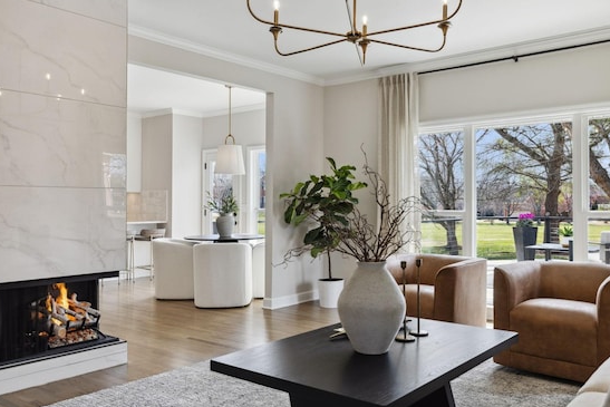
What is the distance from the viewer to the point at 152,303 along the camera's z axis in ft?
20.8

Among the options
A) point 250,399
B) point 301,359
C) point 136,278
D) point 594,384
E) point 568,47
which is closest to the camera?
point 594,384

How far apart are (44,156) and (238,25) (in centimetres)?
202

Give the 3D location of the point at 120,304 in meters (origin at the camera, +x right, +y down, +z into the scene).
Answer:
(-2.15, 1.19, 6.23)

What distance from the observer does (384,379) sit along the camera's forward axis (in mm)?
2089

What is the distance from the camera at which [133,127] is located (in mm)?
9136

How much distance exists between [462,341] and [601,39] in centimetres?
349

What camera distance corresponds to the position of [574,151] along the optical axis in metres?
4.91

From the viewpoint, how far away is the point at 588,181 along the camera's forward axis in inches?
191

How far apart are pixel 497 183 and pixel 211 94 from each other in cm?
423

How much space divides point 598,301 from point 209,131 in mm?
7148

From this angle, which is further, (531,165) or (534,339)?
(531,165)

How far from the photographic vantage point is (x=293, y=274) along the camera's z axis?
631 cm

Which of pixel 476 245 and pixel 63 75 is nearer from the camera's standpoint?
pixel 63 75

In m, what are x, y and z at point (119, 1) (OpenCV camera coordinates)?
(-1.39, -1.52, 4.03)

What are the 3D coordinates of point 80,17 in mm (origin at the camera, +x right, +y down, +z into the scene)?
(-1576, -1311, 3785)

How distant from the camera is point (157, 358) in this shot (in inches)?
159

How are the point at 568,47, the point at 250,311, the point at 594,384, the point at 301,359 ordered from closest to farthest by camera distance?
the point at 594,384 → the point at 301,359 → the point at 568,47 → the point at 250,311

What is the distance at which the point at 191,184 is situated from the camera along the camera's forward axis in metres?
9.09

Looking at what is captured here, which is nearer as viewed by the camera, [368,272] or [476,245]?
[368,272]

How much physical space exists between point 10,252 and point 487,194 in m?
4.40

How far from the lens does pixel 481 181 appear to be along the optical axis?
5.61 metres

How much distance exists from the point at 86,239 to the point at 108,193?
14.7 inches
